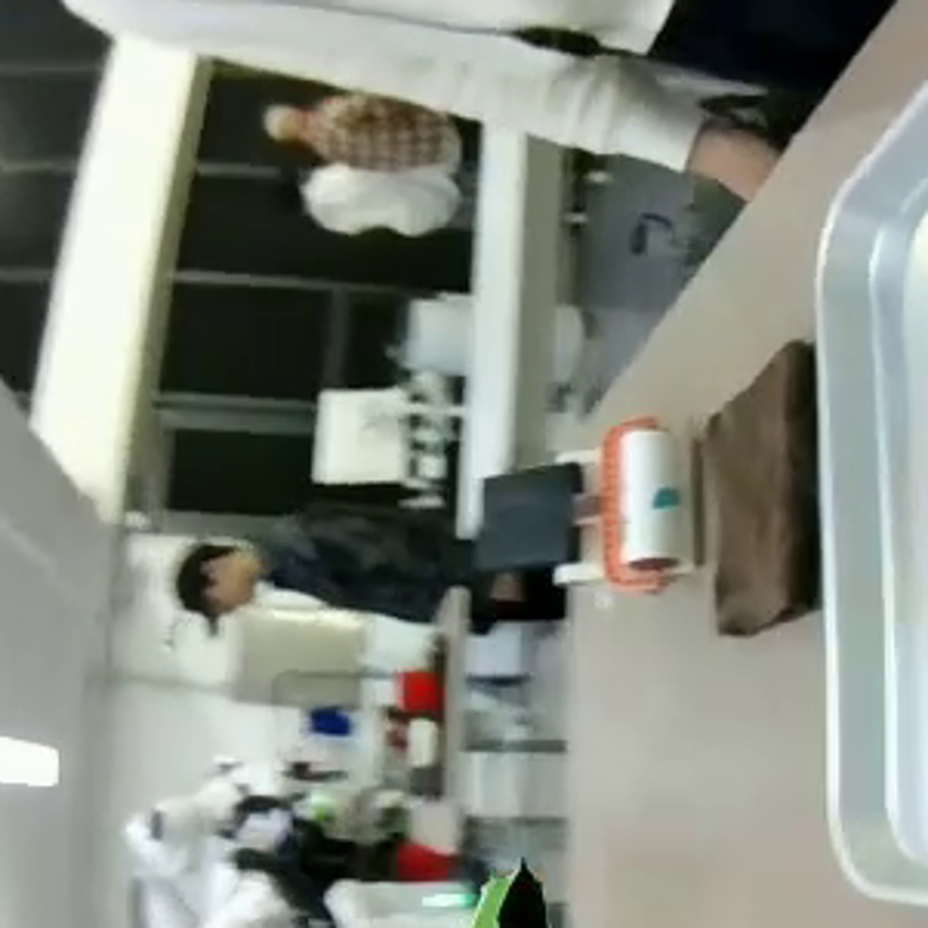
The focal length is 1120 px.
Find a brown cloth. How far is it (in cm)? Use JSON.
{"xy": [763, 516], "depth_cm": 68.4}
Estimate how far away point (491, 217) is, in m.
2.360
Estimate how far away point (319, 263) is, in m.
6.619
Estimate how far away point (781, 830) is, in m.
0.660
